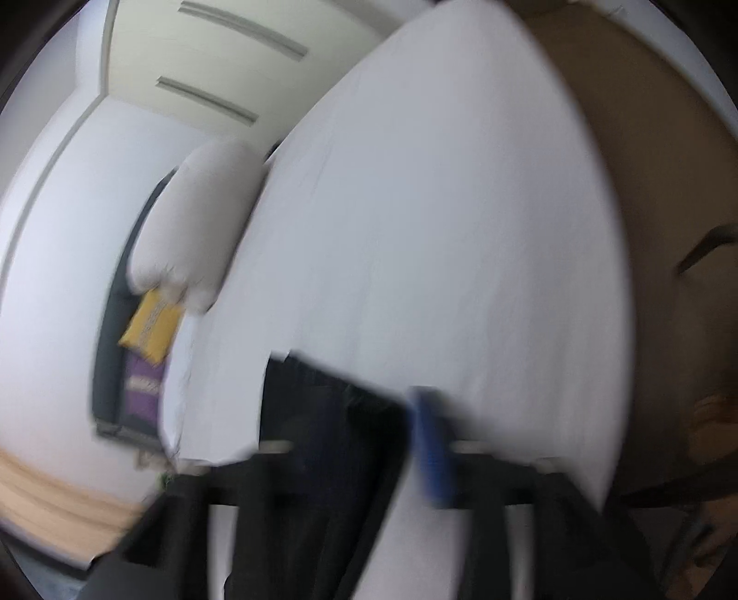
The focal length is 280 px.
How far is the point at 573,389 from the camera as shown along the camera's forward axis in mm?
85

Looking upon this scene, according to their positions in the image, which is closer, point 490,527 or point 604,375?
point 490,527

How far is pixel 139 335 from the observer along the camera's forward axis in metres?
1.309

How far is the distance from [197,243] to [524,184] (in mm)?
769

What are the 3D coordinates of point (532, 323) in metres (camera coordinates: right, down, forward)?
(0.070, 0.002, 0.106)

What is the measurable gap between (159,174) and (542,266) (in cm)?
252.3

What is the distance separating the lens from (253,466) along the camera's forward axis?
70mm

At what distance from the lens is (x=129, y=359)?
4.272 ft

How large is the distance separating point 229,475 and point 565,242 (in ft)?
0.511

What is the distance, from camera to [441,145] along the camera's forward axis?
0.593ft

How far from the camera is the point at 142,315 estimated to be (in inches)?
52.39

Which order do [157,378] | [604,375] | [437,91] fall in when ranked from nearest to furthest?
[604,375], [437,91], [157,378]

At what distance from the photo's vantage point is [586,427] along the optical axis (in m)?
0.076

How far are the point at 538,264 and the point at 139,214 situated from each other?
7.721 feet

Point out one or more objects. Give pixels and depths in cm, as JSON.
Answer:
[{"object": "pillow", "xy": [199, 222], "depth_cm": 65.3}]

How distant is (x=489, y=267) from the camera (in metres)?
0.130

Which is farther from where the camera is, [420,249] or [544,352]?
[420,249]

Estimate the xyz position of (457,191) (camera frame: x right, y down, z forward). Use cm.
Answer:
(5.6, -7.9, 15.8)
